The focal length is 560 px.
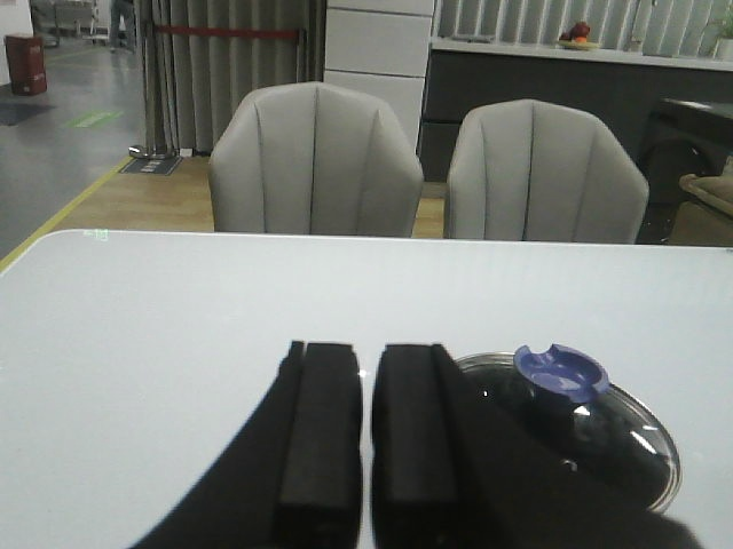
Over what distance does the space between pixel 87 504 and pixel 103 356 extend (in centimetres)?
19.2

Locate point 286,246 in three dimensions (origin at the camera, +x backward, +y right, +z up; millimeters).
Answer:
(-856, -123, 4)

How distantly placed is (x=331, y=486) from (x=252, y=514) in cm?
1.3

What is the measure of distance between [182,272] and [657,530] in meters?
0.734

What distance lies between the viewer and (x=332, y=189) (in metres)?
1.354

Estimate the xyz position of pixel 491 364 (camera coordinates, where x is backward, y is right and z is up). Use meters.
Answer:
(-0.454, 0.100, -0.093)

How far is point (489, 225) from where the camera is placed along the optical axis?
4.505 ft

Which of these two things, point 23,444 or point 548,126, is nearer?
point 23,444

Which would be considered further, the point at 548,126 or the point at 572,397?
the point at 548,126

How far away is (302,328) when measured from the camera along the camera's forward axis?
647 millimetres

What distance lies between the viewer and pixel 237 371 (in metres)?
0.566

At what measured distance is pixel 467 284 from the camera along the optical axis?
78.9 centimetres

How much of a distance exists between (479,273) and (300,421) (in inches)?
29.53

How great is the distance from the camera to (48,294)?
66.8cm

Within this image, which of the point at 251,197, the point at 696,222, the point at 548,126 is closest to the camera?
the point at 251,197

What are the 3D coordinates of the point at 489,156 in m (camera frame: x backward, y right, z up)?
(-1.336, 0.290, 0.221)

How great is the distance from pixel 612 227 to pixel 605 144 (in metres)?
0.195

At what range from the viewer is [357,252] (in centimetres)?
85.6

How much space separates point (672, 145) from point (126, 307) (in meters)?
2.083

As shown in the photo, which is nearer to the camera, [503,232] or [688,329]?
[688,329]

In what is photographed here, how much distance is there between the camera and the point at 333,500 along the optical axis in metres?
0.074

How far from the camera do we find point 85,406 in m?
0.500

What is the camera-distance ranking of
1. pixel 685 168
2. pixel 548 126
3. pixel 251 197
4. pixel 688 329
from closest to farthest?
1. pixel 688 329
2. pixel 251 197
3. pixel 548 126
4. pixel 685 168
